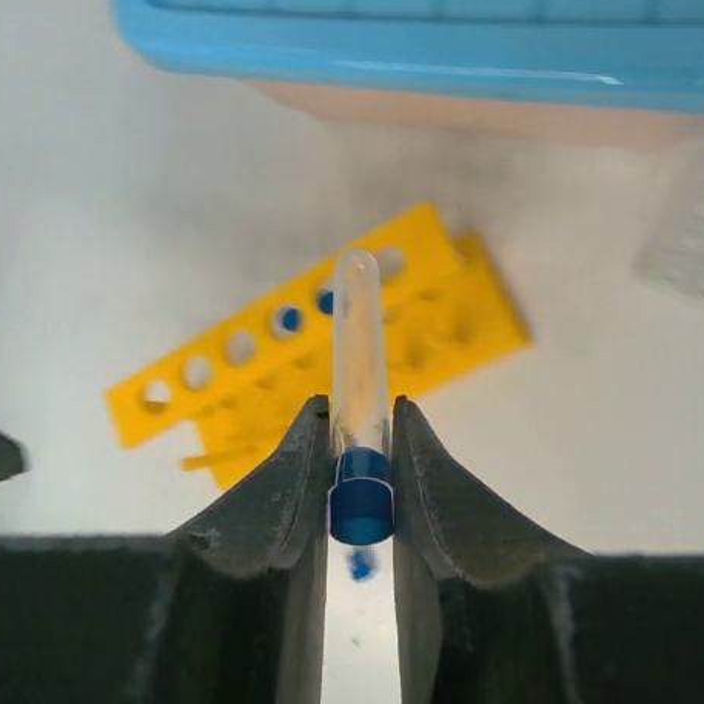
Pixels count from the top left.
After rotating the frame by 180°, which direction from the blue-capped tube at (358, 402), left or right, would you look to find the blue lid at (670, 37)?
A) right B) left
B)
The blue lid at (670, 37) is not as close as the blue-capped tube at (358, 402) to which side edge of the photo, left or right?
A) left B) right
A)
